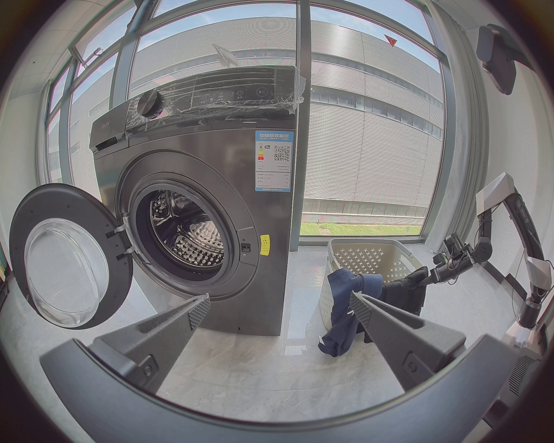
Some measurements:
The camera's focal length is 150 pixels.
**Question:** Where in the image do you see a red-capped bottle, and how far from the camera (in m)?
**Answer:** I can't tell, because I don't see any red-capped bottle.

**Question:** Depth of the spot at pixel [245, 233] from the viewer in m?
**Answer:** Estimated at 0.325m.

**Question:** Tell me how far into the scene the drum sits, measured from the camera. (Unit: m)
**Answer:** Estimated at 0.653m.

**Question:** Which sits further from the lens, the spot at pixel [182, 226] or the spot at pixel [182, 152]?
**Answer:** The spot at pixel [182, 226], it's more distant.

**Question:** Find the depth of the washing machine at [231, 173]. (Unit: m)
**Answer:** Around 0.265m.

